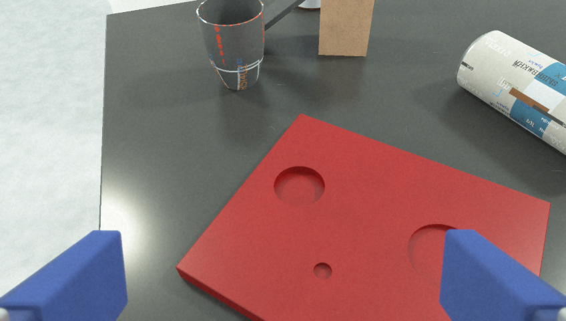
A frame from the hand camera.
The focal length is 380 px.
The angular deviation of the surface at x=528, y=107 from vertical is 8 deg.
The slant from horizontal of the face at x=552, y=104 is 59 deg.
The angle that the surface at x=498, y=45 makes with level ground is 19 deg.
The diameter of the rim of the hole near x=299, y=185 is 3.6 centimeters.
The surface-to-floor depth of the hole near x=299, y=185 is 0.6 centimeters.
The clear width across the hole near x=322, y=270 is 1.1 centimeters.
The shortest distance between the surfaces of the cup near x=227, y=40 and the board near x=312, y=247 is 6.5 centimeters.
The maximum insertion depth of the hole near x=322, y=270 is 0.3 centimeters.
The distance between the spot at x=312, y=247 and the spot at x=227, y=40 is 18.2 centimeters.
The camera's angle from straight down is 42 deg.
